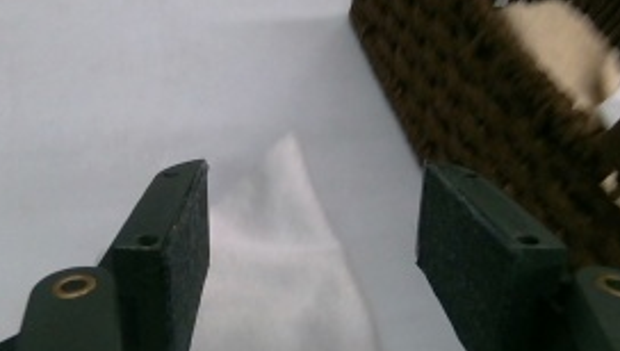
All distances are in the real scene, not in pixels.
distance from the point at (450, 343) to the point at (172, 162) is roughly thirteen centimetres
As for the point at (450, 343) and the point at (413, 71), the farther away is the point at (413, 71).
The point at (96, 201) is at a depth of nineteen centimetres.
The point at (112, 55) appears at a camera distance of twenty-four centimetres.
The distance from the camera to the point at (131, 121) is twenty-one centimetres.
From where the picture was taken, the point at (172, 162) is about twenty centimetres away.
